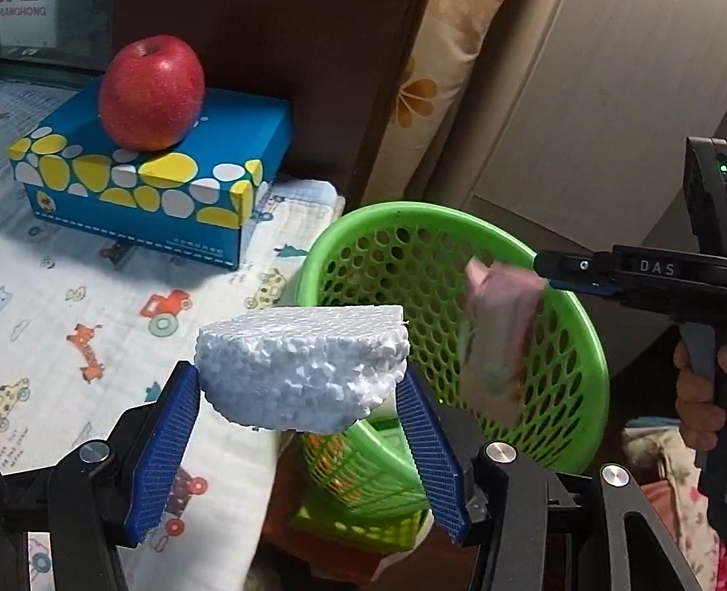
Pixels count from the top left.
| Distance (the spot at (219, 524), the crumbly white foam chunk at (303, 365)) | 170 mm |
| point-to-point distance the spot at (346, 342)–the spot at (161, 259) | 270 mm |
| the crumbly white foam chunk at (303, 365) distance from viewpoint | 100 mm |
| the spot at (554, 308) or the spot at (215, 479) nearer camera | the spot at (215, 479) |
| lens-to-spot at (219, 524) distance | 205 mm |
| the spot at (161, 259) depth from viewpoint | 314 mm |
